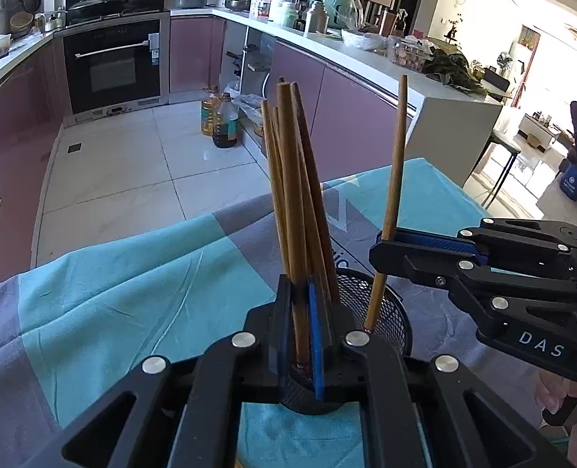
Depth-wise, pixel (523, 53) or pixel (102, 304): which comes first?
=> pixel (102, 304)
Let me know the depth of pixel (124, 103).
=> 1.88 m
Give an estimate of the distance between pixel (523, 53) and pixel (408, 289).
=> 5.14 m
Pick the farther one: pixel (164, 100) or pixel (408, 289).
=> pixel (164, 100)
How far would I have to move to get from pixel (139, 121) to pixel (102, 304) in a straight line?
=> 2.08 m
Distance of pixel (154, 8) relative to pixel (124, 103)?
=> 0.81 m
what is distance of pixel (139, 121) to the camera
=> 1.86 m
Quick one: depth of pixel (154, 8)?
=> 1.54 m
